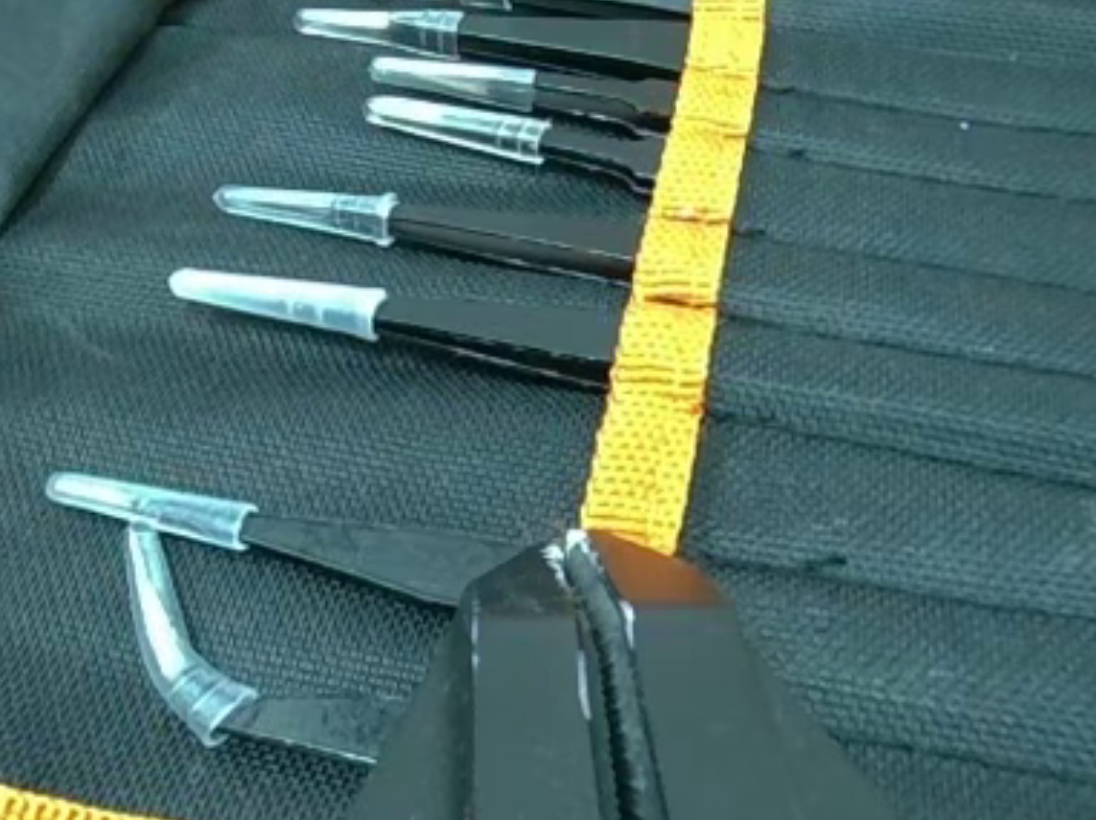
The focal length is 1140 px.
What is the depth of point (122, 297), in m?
0.135
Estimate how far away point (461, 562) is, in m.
0.111
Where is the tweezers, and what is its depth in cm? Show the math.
Pixel: (565, 346)
Edge pixels: (234, 312), (614, 350)
Apparent size = sqrt((614 - 234)^2 + (350 - 312)^2) = 382 px
Physical size: about 4.3 cm
Depth = focal length * physical size / apparent size = 1140 * 4.3 / 382 = 12.8 cm
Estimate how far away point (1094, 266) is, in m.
0.126
